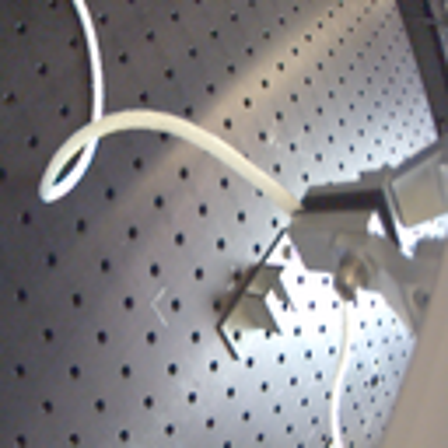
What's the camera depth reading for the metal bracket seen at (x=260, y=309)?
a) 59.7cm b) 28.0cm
b
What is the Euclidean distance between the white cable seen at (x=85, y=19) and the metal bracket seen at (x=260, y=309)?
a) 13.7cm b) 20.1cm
b
